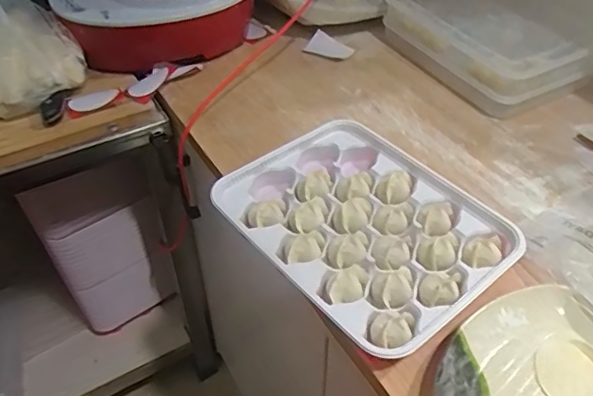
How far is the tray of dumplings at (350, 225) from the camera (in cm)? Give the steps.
Endpoints: (277, 148), (454, 319)
Physical span ≈ 26.4 cm
Span in the image = √((454 - 277)² + (319 - 148)²) = 246 px
Focal length ≈ 540 px
Distance from the camera = focal length × physical span / span in the image = 540 × 26.4 / 246 = 58.0 cm
